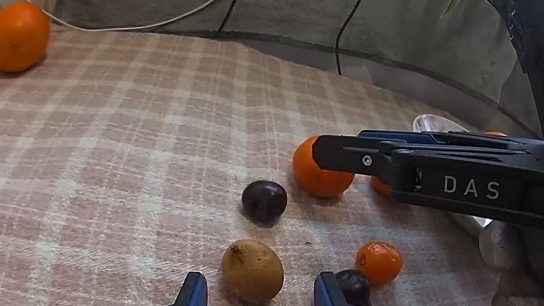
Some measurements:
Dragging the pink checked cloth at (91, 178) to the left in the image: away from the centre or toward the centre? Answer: Away from the centre.
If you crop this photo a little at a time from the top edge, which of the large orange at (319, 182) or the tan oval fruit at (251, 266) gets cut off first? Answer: The large orange.
